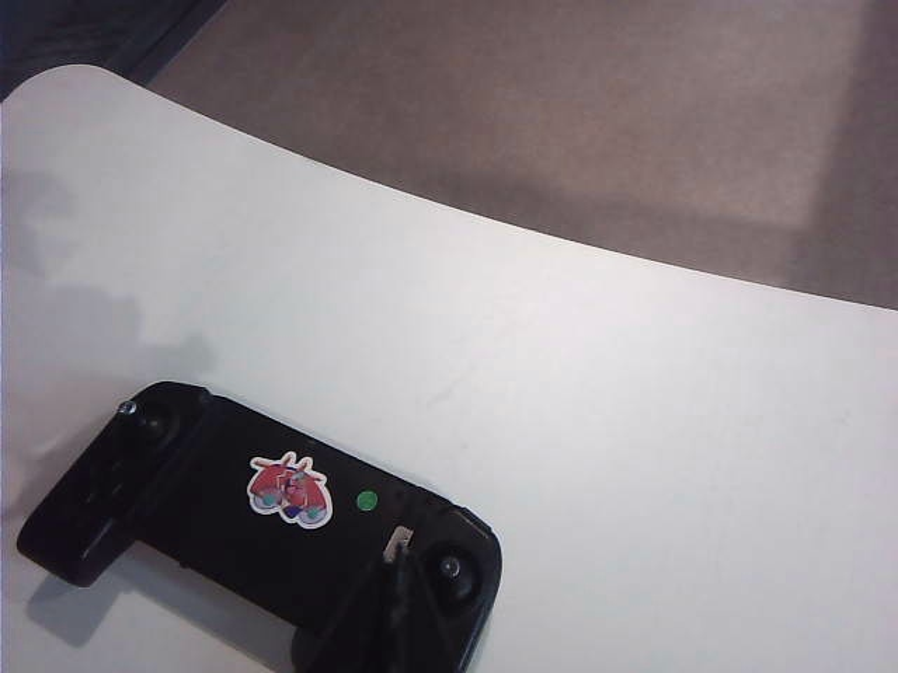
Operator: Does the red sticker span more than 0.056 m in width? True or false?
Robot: false
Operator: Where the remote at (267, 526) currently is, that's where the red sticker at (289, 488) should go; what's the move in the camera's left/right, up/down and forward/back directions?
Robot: 0.008 m left; 0.016 m down; 0.008 m back
